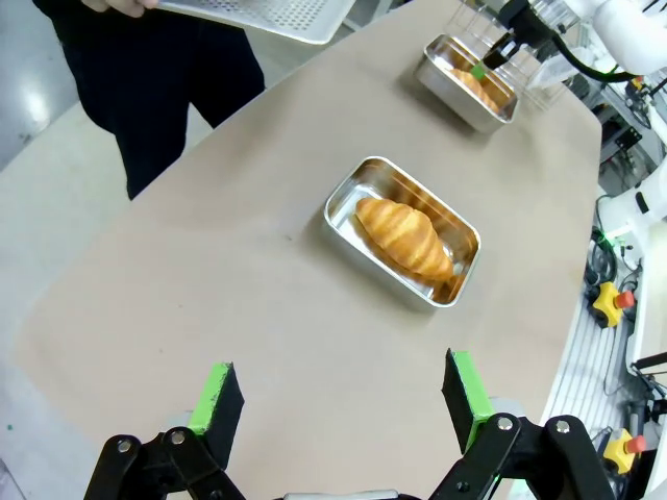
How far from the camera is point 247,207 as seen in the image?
1.430 ft

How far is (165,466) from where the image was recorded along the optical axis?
0.09 meters

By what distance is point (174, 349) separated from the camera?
1.167ft

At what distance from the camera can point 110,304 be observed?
351 millimetres

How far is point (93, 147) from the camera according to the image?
1.32m

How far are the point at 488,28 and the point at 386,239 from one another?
2.395 feet

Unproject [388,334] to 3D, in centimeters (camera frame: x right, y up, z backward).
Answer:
(6.3, -9.2, -42.9)

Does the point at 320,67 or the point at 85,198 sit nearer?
the point at 320,67

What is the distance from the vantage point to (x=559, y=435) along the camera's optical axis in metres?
0.08

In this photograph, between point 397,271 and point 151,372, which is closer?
point 151,372

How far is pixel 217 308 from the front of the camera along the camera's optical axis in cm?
38.4

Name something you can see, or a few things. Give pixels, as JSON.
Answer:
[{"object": "container", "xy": [363, 238]}]

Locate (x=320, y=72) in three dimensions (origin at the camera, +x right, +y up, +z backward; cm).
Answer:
(-2.1, 29.2, -55.5)

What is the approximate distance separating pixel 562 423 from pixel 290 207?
15.67 inches

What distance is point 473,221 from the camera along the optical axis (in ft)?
1.75

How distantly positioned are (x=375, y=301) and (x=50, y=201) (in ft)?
4.65

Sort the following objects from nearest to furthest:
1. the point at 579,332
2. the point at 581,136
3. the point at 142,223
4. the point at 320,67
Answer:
the point at 142,223, the point at 320,67, the point at 579,332, the point at 581,136

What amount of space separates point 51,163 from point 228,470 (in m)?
1.54
